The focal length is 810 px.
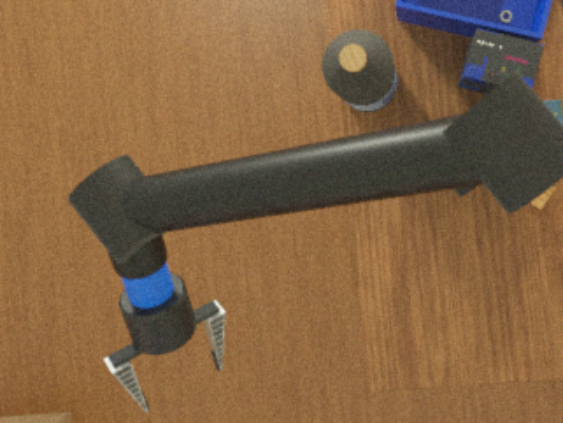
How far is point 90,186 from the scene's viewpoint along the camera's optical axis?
78.8cm

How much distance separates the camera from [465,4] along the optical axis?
1.171 m

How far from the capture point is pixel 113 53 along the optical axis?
6.938 feet

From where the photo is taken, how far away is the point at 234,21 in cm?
205.7

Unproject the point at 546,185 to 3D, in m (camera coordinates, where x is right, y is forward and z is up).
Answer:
(0.192, 0.577, 0.019)

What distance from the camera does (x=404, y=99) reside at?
3.931 feet

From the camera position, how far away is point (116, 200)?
2.579 ft

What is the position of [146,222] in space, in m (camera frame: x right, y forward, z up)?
(-0.128, 0.778, -0.009)

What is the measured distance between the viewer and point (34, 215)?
217.8cm

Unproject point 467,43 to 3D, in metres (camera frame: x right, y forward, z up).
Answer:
(0.276, 1.177, 0.250)

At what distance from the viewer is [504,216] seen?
1185 millimetres

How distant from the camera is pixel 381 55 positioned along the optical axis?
94.7cm
